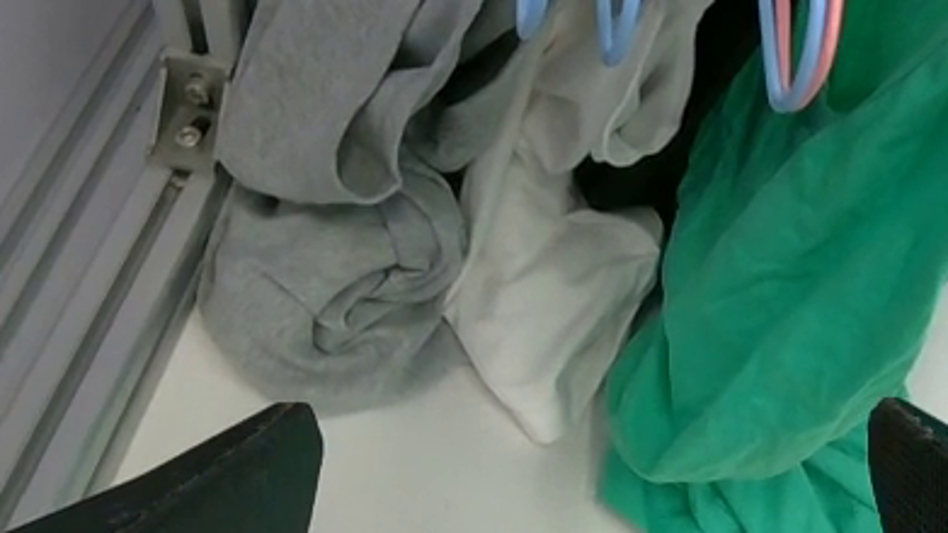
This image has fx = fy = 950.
Operator: Is the grey garment at column 321, row 299 to the left of the robot's fingers?
Robot: yes
Operator: If the gripper were moved 10cm forward, would its fingertips pass beyond the grey garment at column 321, row 299?
Robot: no
